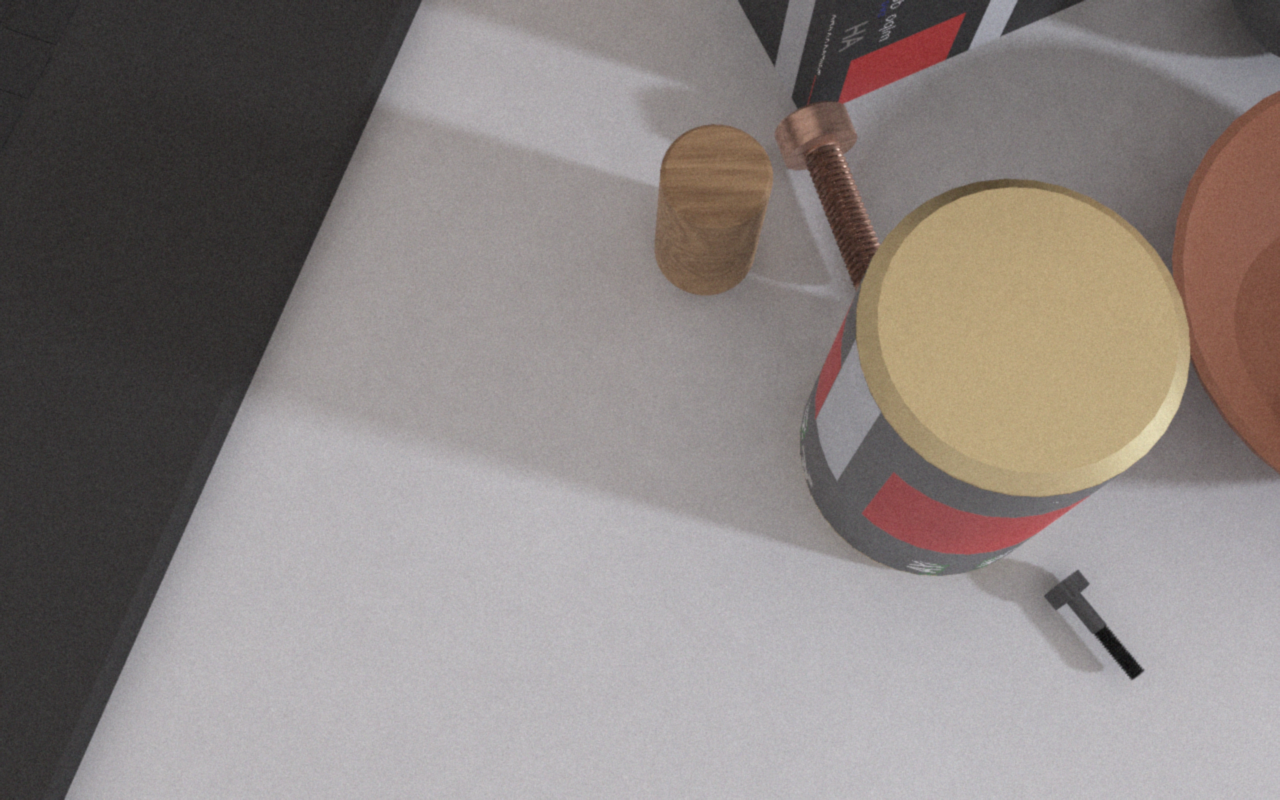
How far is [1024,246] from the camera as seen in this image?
13.13 inches

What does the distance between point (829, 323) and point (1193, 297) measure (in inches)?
4.04

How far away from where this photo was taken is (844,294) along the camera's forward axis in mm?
447

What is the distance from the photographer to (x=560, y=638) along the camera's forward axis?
1.367 ft

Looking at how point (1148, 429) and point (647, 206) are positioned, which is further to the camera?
point (647, 206)

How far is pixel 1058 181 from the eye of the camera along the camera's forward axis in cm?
45.9

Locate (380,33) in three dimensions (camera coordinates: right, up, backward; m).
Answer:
(-0.079, 0.111, -0.455)

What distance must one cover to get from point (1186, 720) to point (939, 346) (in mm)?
158

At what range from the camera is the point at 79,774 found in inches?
15.89

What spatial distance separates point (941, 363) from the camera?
325 millimetres

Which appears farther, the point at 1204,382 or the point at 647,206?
the point at 647,206

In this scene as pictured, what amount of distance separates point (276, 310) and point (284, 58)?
0.259 feet

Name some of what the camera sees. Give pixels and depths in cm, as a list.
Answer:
- cylinder (711,208): 39.6 cm

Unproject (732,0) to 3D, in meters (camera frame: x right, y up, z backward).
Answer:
(0.029, 0.126, -0.474)

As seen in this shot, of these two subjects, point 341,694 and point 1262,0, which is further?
point 1262,0

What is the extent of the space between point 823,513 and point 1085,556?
0.250 feet

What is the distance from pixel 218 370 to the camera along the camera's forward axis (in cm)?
42.4

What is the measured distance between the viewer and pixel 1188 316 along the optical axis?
40.3 centimetres
